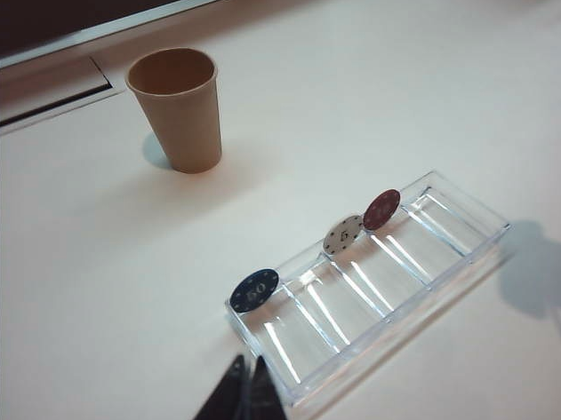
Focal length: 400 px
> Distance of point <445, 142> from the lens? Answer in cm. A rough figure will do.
around 40 cm
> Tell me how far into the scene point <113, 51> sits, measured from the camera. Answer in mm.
around 553 mm
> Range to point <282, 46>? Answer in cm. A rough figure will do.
around 54 cm
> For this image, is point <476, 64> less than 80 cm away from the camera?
yep
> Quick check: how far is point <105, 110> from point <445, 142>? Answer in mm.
around 372 mm
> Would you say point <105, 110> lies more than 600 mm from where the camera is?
nope
